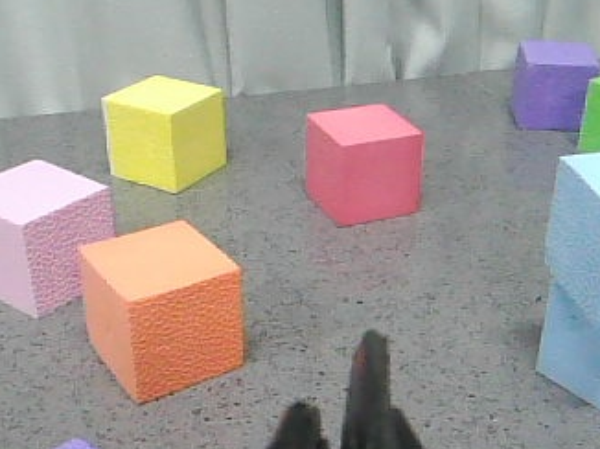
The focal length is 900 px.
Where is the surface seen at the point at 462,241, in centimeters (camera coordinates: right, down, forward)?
(10.8, 1.1, 59.1)

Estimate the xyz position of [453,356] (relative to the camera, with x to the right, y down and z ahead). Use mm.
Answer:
(83, 71, 478)

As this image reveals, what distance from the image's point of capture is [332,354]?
479 millimetres

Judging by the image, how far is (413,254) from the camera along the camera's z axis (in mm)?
576

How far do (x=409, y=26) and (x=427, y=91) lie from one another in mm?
70

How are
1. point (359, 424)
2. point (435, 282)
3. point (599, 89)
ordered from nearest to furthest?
point (359, 424) → point (435, 282) → point (599, 89)

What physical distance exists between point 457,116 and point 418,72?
11.3 centimetres

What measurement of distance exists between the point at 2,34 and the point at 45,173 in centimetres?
26.7

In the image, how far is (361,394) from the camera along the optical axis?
0.385 ft

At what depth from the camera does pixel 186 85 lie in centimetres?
67.5

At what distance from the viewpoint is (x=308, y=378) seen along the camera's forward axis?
1.514 ft

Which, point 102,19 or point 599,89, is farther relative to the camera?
point 102,19

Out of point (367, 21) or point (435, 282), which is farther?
point (367, 21)

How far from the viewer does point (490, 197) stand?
65.0cm

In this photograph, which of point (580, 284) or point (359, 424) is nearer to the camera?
point (359, 424)

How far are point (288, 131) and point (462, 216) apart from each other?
0.642 ft

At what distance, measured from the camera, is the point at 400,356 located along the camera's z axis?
1.567ft

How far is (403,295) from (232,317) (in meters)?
0.125

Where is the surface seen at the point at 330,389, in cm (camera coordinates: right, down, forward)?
(1.5, 8.4, 45.4)

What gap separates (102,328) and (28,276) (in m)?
0.066

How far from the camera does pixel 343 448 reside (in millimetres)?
123

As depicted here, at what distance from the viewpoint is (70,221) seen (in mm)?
507

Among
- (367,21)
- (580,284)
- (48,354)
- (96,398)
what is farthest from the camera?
(367,21)
